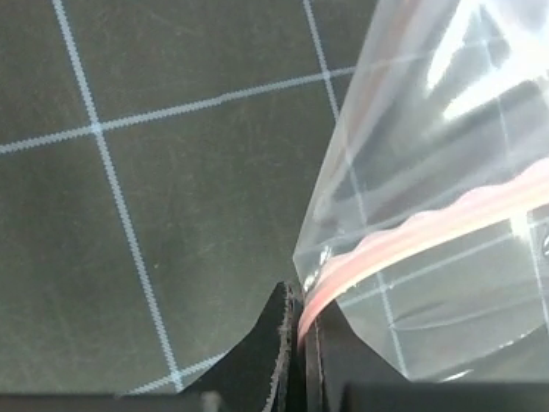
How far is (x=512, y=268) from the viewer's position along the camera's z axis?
31.9 cm

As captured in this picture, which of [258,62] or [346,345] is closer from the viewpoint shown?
[346,345]

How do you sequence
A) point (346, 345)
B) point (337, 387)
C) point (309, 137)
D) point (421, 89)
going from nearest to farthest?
point (337, 387) → point (346, 345) → point (309, 137) → point (421, 89)

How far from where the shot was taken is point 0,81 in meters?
0.227

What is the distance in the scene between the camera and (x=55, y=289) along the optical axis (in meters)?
0.231

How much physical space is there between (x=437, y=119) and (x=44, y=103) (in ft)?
0.618

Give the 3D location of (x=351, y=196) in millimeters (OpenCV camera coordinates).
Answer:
(38, -4, 282)

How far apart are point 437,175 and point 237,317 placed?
0.419ft

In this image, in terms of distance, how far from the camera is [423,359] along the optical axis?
0.295 m

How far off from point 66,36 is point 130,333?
12.2cm

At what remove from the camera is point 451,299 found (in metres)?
0.303

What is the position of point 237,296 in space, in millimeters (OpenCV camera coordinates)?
(-16, 40, 258)

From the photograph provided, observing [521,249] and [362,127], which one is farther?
[521,249]

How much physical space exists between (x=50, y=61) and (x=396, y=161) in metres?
0.163

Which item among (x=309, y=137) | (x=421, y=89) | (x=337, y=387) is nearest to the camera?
(x=337, y=387)

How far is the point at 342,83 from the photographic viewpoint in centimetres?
28.3

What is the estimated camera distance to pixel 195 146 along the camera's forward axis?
0.254 metres

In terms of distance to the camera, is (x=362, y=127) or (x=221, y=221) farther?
(x=362, y=127)

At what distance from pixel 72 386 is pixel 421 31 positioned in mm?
238

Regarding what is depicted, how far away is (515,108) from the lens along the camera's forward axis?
31.8 centimetres

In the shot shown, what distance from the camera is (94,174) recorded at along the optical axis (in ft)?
0.781

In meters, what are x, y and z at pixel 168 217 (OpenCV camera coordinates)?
(-0.044, 0.005, 0.248)

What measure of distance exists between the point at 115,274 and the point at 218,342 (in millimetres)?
53
